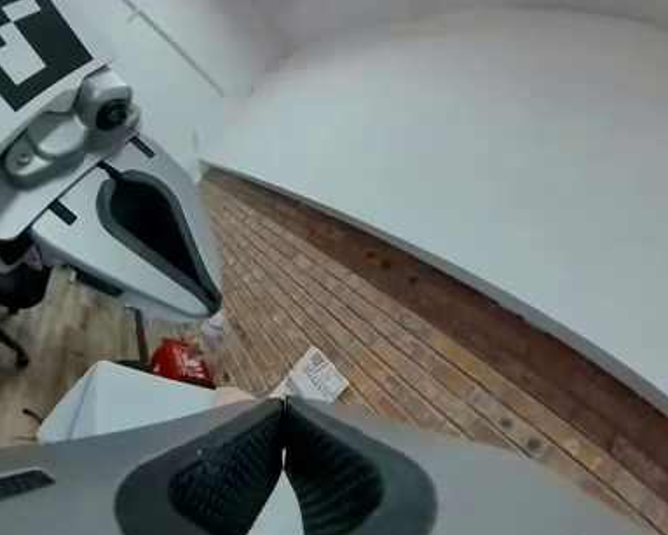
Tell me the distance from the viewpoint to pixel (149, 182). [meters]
0.112 m.
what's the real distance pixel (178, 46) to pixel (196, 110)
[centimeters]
71.3 cm.
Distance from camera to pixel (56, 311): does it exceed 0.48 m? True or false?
True.
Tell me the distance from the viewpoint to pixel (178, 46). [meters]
1.861 m.
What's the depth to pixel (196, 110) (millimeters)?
2255 mm.
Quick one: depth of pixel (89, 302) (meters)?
1.454 m.
